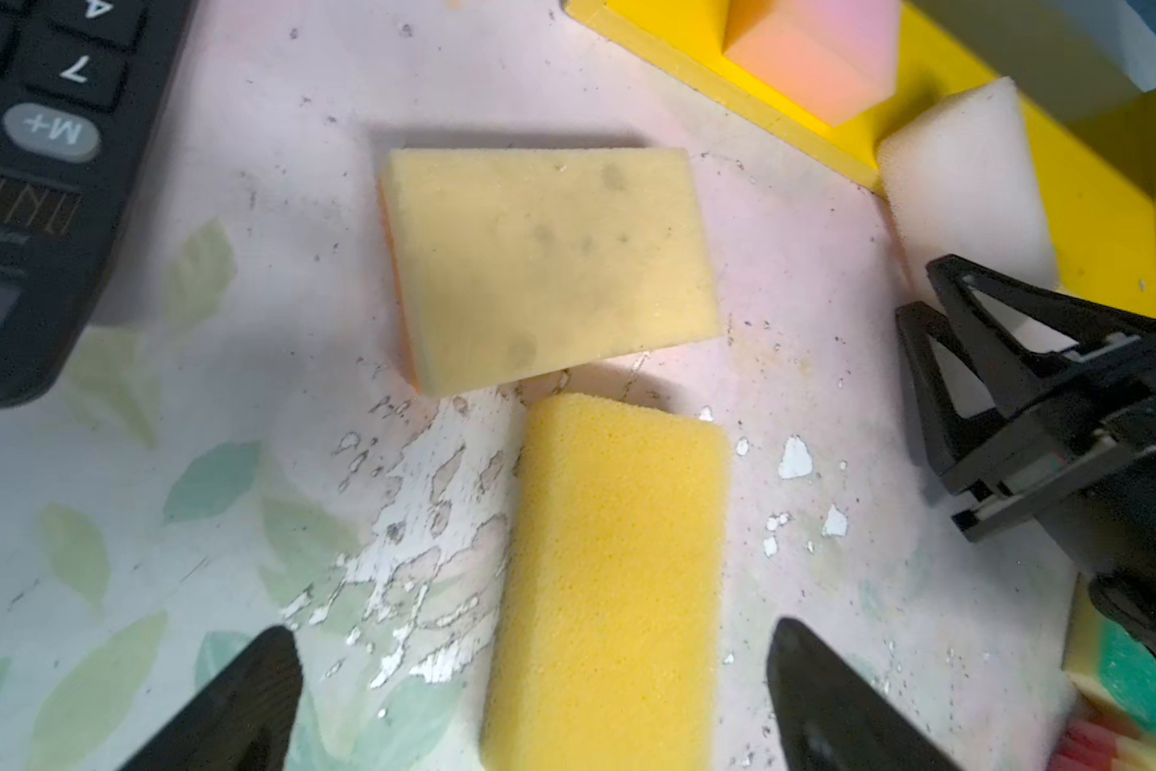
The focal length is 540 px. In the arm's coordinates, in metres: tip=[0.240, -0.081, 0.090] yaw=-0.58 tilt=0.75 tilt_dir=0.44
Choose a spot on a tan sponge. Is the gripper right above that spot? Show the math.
Tan sponge: at (550, 263)
Spot straight below the gripper: (402, 549)
Gap right in the picture ~ 0.039 m
Gap up in the picture ~ 0.083 m
Picture right, in the arm's axes = (cos(yaw), sin(yaw)) = (cos(-0.58), sin(-0.58)) = (0.836, -0.548)
Picture up, in the arm's axes = (-sin(yaw), cos(yaw)) = (0.548, 0.836)
Move = gap right * picture right + gap up * picture up = 0.039 * (0.836, -0.548) + 0.083 * (0.548, 0.836) = (0.078, 0.048) m
Target = tip + move = (0.240, -0.081) + (0.078, 0.048) = (0.318, -0.033) m
Distance to move = sqrt(0.078**2 + 0.048**2) = 0.092 m
Lined up (within 0.02 m)? 0.092 >= 0.02, so no
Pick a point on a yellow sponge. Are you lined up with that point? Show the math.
Yellow sponge: at (612, 574)
Spot straight below the gripper: (402, 549)
Gap right in the picture ~ 0.058 m
Gap up in the picture ~ -0.009 m
Picture right, in the arm's axes = (cos(yaw), sin(yaw)) = (cos(-0.58), sin(-0.58)) = (0.836, -0.548)
Picture up, in the arm's axes = (-sin(yaw), cos(yaw)) = (0.548, 0.836)
Move = gap right * picture right + gap up * picture up = 0.058 * (0.836, -0.548) + (-0.009) * (0.548, 0.836) = (0.044, -0.039) m
Target = tip + move = (0.240, -0.081) + (0.044, -0.039) = (0.284, -0.120) m
Distance to move = sqrt(0.044**2 + (-0.039)**2) = 0.059 m
Lined up (within 0.02 m)? 0.059 >= 0.02, so no
